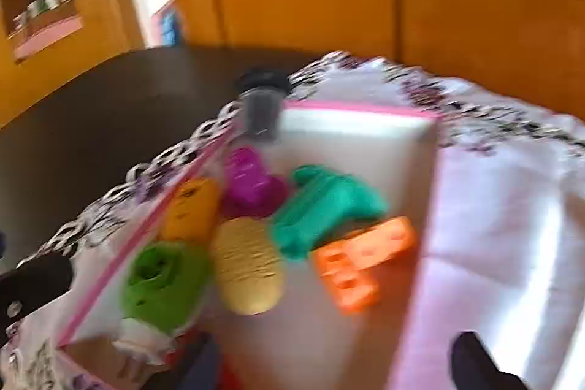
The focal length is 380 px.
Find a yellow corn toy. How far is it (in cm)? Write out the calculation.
Location: (248, 268)
Edge pixels: (214, 271), (282, 259)
Apparent span = √((282 − 214)² + (271 − 259)²) = 69 px
True span ≈ 4.1 cm
Distance = focal length × true span / apparent span = 380 × 4.1 / 69 = 22.6 cm
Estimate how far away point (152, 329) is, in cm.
18.6
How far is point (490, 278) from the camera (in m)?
0.230
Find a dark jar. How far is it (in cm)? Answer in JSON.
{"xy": [263, 105], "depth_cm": 32.2}
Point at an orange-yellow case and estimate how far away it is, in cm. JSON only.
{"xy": [189, 213], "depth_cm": 24.8}
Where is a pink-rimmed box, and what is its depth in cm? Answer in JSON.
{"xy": [407, 326], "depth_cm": 20.3}
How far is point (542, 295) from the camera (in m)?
0.218
